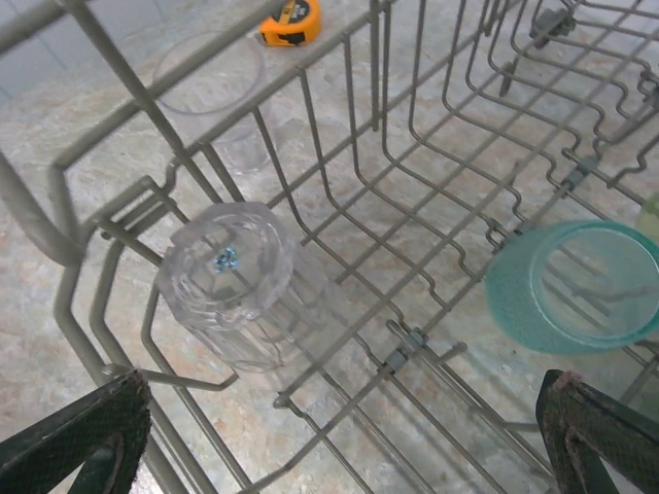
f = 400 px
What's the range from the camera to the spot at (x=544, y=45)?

15.4 inches

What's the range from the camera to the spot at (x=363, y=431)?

10.6 inches

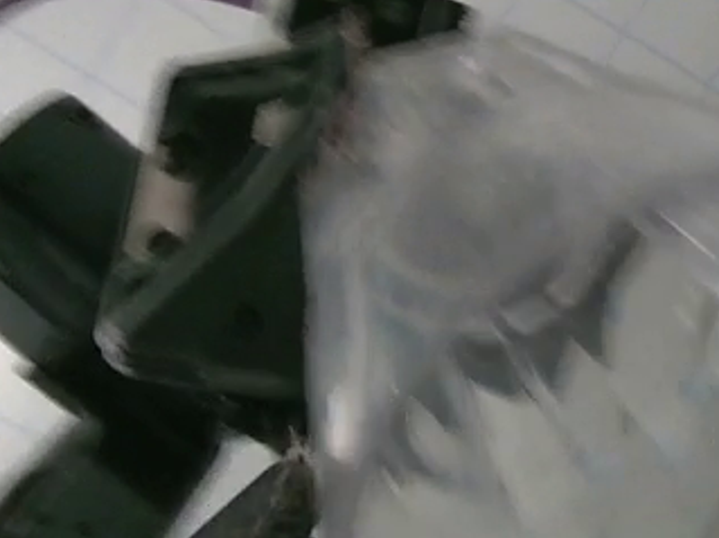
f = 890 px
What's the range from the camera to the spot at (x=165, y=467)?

11.6 inches

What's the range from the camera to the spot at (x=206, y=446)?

11.9 inches

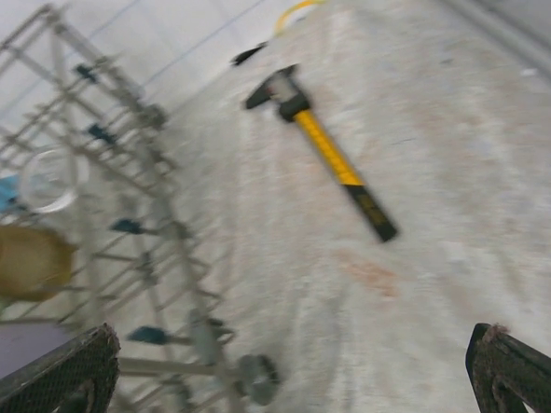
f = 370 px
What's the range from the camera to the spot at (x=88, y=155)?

11.3 inches

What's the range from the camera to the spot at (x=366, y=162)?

12.3 inches

